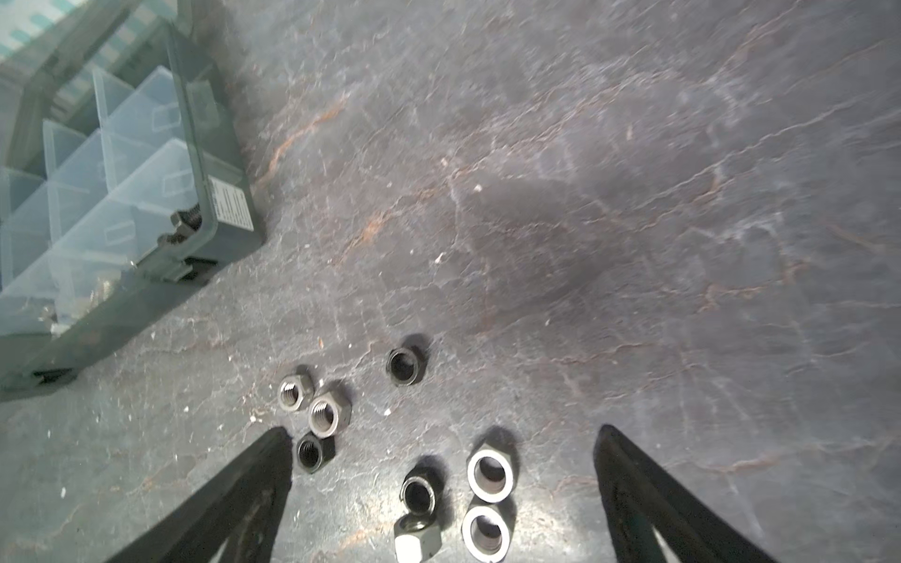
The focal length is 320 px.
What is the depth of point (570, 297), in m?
0.170
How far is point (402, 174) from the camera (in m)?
0.216
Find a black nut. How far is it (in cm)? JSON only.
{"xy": [405, 366], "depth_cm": 19.0}
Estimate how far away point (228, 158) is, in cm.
24.7
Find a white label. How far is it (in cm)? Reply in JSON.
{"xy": [229, 202], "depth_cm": 22.7}
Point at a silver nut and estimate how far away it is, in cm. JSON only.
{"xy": [417, 530], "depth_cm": 16.1}
